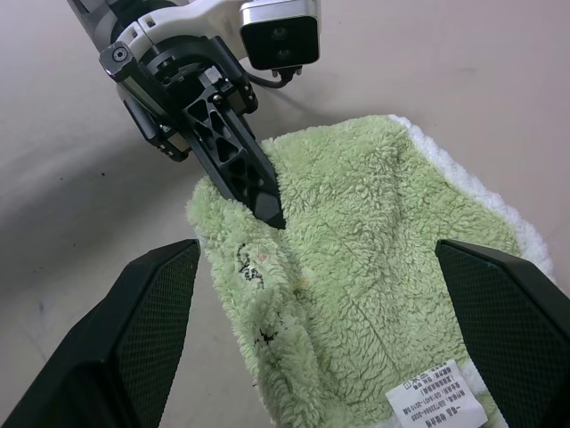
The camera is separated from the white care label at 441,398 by 11.6 centimeters.
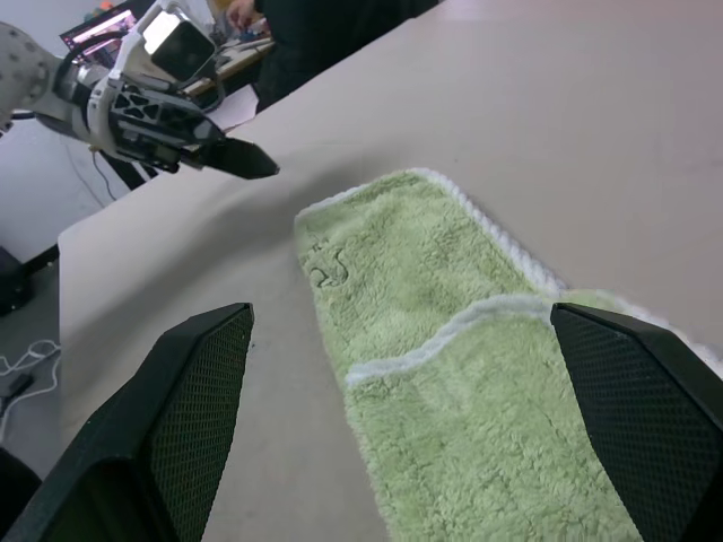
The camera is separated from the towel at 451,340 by 21.8 centimeters.
